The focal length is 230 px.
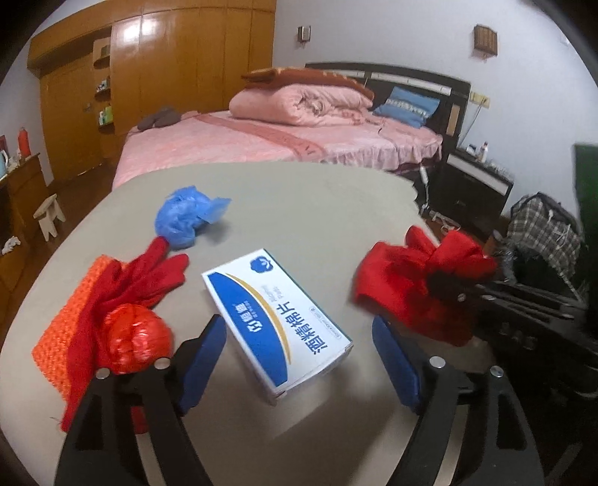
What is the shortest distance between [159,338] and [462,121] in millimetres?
1947

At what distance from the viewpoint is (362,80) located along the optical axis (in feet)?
5.351

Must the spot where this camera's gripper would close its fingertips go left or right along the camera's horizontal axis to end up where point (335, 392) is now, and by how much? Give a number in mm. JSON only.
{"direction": "right", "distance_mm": 23}

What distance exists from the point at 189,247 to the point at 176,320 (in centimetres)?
9.0

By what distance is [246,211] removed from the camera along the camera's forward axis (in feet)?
0.913

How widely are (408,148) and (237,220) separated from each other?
1.191m

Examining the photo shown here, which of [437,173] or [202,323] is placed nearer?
[202,323]

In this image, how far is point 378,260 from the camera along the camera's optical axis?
18.6cm

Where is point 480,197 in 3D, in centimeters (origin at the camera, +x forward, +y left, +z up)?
(105.9, -112.5, 35.7)

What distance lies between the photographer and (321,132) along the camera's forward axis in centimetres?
93.1

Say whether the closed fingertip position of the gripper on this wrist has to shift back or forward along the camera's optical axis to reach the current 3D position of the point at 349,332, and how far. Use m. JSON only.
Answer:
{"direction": "forward", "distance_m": 0.032}

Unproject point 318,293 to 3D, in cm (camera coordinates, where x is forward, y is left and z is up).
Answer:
(19.0, -1.6, -3.2)

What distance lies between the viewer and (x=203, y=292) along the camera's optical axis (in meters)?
0.181

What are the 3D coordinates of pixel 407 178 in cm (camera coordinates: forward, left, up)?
(116.7, -63.1, 44.1)

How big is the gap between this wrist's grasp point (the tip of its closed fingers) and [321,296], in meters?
0.060

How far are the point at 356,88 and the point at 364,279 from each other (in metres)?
1.345

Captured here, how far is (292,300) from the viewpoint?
14.2cm

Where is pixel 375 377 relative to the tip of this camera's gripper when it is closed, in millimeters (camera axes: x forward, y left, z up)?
(4, -52, -49)

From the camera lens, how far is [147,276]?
0.515 feet

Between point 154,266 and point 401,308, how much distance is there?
0.210 metres

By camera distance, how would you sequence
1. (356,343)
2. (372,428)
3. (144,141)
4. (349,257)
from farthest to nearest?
(144,141) → (349,257) → (356,343) → (372,428)

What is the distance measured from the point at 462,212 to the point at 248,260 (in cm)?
155.0

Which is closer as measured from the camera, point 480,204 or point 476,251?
point 476,251

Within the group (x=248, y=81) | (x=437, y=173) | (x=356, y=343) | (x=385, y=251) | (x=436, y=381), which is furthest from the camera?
(x=437, y=173)

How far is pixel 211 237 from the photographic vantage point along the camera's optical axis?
237mm

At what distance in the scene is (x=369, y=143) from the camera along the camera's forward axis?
0.919m
